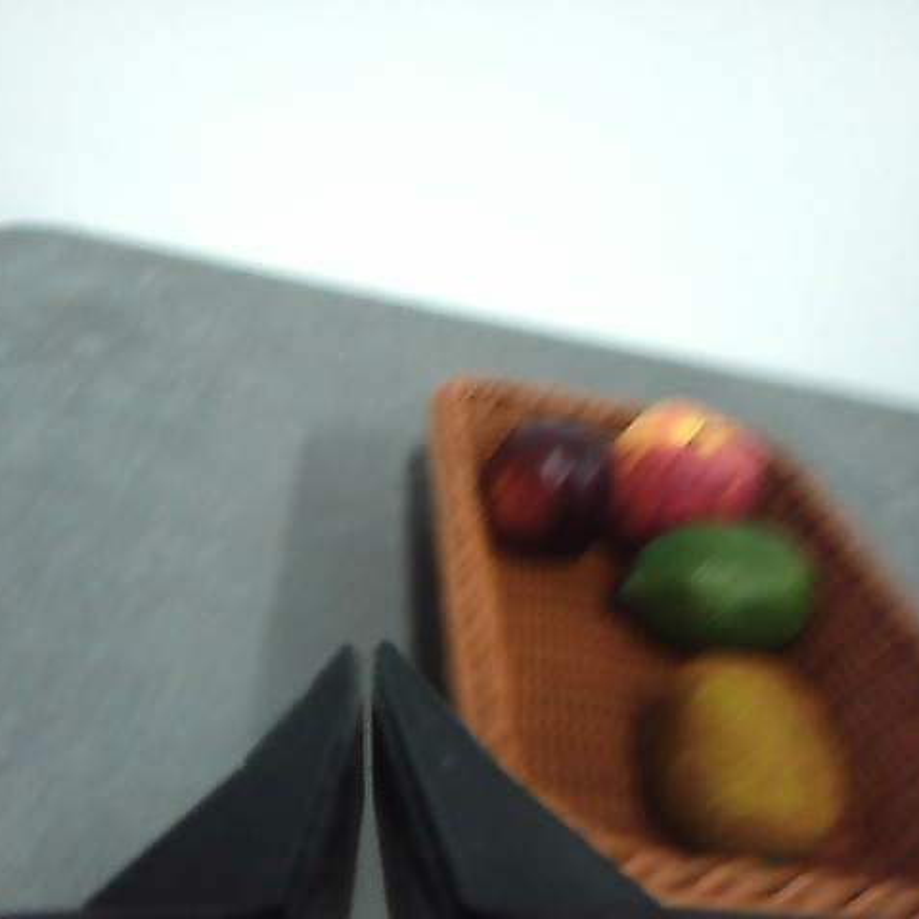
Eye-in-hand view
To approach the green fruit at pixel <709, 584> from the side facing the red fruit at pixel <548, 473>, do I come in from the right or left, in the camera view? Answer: Left.
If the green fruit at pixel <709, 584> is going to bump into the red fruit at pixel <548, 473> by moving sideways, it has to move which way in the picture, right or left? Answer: Left.
